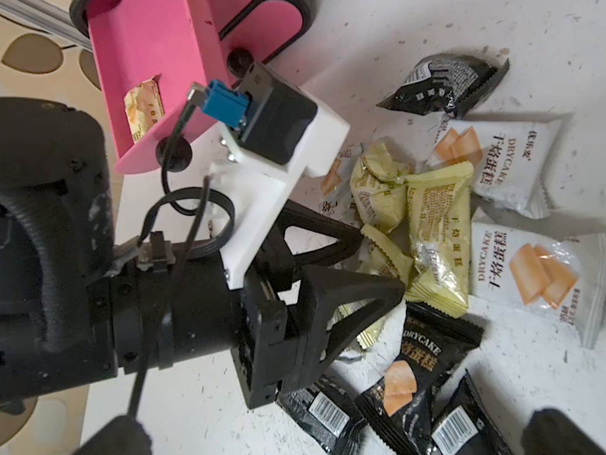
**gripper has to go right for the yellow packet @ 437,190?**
yep

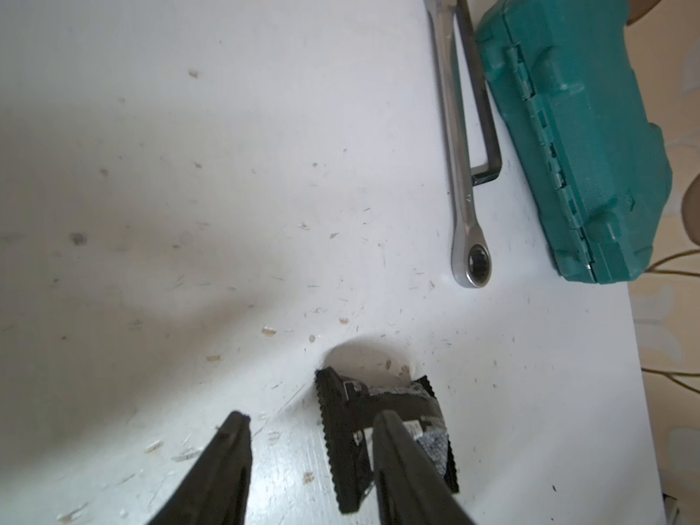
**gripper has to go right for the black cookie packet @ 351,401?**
yep

